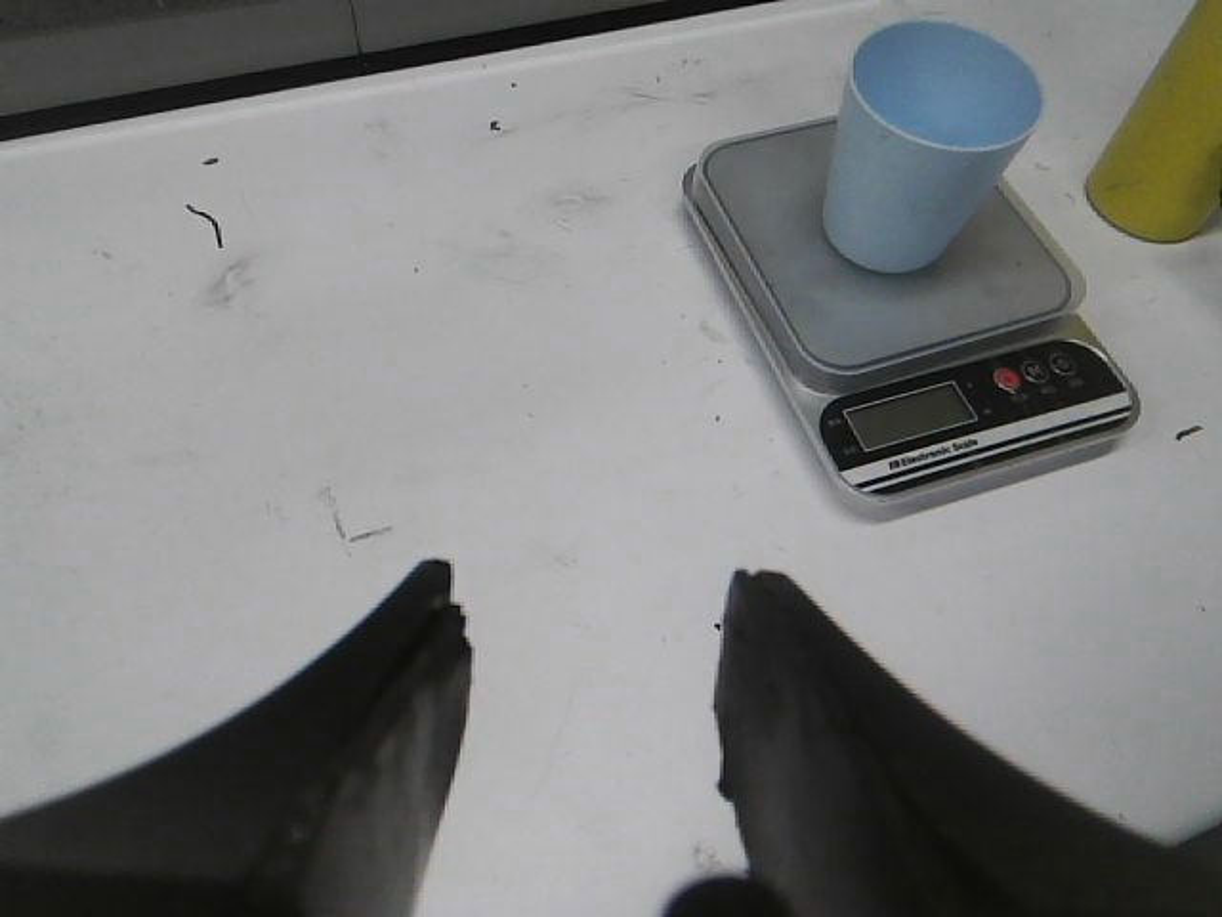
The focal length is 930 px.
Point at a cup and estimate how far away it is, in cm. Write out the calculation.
Position in the image: (927, 144)
Opposite edges: (844, 96), (987, 195)
Size in pixels = √((987 - 844)² + (195 - 96)²) = 174 px
True size ≈ 7.0 cm
Depth = focal length · true size / size in pixels = 930 · 7.0 / 174 = 37.4 cm
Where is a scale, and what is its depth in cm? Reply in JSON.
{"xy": [764, 308], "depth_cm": 41.2}
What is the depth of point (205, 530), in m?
0.372
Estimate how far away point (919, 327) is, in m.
0.403
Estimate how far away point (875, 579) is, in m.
0.377
